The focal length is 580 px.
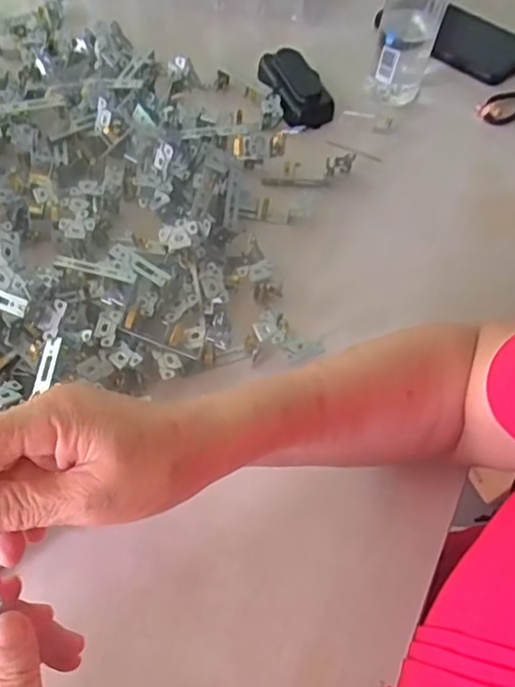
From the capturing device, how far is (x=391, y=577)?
40.4cm

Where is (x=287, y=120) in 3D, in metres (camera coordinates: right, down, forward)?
(0.024, -0.226, 0.675)

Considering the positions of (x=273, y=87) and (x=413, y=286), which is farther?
(x=273, y=87)

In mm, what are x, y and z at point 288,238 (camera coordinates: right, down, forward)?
(24, -92, 581)

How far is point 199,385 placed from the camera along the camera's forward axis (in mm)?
478

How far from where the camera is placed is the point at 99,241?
0.56m

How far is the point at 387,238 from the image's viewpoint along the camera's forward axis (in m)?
0.60

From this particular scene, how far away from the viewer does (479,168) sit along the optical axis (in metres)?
0.66

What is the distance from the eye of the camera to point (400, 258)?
23.48 inches

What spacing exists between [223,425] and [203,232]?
0.29 metres

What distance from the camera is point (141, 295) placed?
1.638 ft

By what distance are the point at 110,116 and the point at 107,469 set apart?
1.475ft

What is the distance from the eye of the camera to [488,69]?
747 millimetres

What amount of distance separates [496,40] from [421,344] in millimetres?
532

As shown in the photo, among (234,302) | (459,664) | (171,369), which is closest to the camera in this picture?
(459,664)

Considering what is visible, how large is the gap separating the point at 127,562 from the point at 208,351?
18.7 centimetres

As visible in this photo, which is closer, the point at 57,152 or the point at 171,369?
the point at 171,369

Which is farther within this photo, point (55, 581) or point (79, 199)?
point (79, 199)

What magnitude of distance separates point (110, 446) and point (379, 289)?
380mm

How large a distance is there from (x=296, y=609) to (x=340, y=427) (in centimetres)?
13.9

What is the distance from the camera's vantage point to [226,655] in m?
0.36

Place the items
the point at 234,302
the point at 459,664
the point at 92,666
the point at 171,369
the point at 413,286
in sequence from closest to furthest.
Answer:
the point at 459,664 < the point at 92,666 < the point at 171,369 < the point at 234,302 < the point at 413,286

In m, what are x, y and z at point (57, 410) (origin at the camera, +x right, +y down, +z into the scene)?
(-0.091, 0.031, 0.249)
